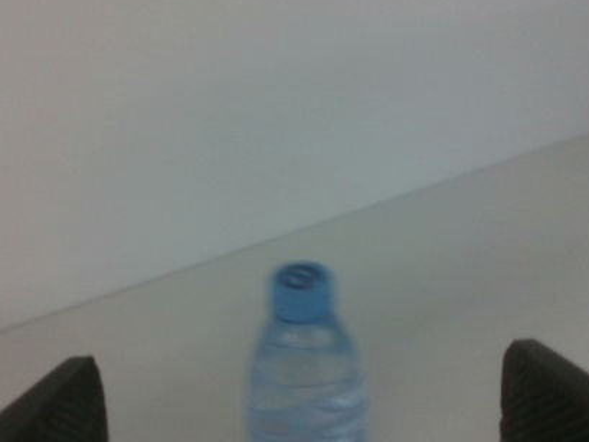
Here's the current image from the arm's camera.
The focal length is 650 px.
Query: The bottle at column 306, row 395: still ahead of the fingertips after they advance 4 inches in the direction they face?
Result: Yes
